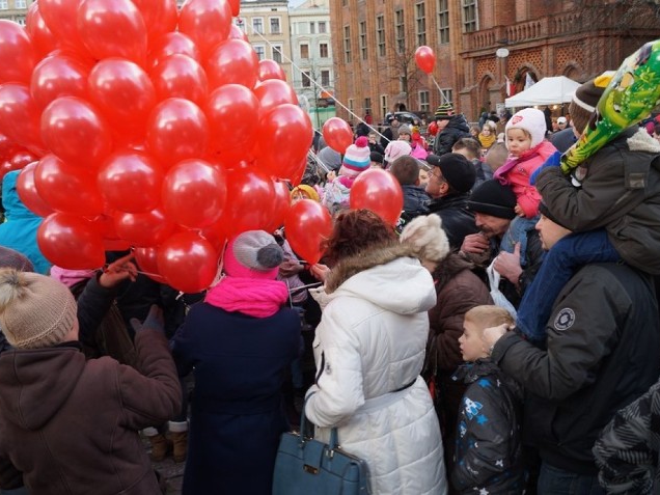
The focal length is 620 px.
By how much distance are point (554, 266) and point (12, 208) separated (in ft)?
12.4

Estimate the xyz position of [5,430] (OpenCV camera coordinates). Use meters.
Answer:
(-1.20, 0.67, 2.27)

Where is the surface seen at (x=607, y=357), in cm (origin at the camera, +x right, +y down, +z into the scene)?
(103, 41, 229)

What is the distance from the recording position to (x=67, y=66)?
270cm

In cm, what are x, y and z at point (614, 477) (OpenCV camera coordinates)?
(94, 76, 204)

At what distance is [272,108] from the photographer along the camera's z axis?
3184 millimetres

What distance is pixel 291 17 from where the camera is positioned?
77850 millimetres

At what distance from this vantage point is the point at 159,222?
286 cm

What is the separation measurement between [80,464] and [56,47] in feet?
6.73

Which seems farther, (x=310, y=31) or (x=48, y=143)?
(x=310, y=31)

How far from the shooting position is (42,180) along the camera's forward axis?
8.85 ft

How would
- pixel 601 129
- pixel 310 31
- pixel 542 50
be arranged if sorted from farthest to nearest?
pixel 310 31 > pixel 542 50 > pixel 601 129

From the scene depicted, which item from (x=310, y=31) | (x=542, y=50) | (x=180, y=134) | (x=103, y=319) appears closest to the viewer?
(x=180, y=134)

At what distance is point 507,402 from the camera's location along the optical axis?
8.52ft

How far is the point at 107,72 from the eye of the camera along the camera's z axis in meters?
2.54

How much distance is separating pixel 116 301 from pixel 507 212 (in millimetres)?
2648

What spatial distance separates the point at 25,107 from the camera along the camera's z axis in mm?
2909

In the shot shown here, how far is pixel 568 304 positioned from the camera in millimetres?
2262

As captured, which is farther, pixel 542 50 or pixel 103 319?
pixel 542 50

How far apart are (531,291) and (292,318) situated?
110 cm

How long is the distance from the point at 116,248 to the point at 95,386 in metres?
1.08

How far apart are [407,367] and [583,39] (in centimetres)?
2641

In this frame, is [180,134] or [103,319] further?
[103,319]
